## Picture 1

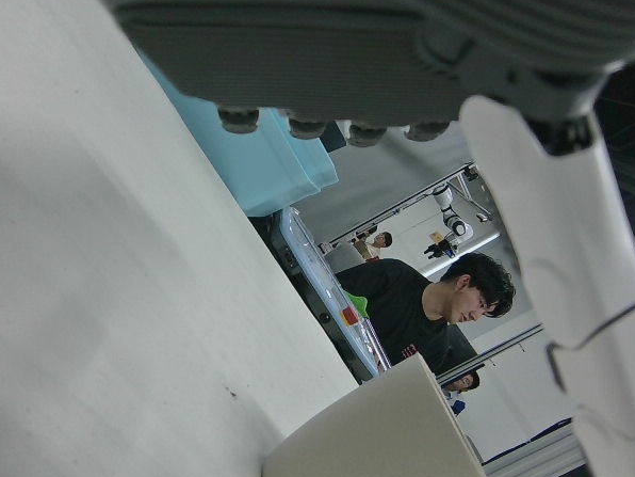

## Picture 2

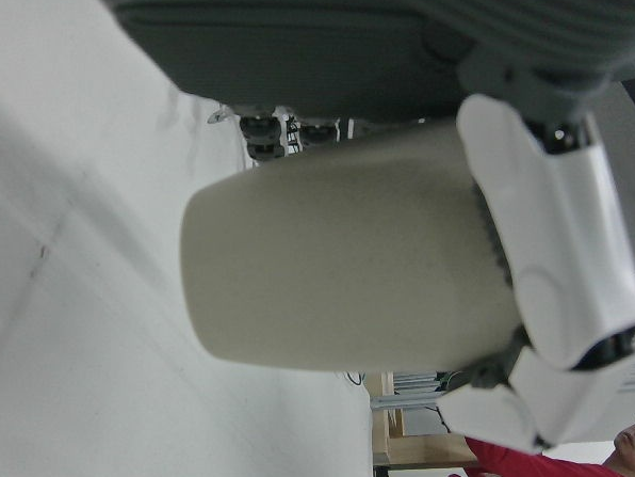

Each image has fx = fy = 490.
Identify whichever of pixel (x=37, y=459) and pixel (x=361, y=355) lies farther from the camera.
pixel (x=37, y=459)

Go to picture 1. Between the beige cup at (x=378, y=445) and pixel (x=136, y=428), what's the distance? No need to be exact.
approx. 11 cm

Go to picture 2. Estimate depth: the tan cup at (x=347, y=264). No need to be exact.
approx. 11 cm

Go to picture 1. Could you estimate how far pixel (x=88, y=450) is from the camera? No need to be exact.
approx. 16 cm

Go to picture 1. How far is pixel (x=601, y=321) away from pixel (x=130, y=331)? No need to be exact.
approx. 19 cm

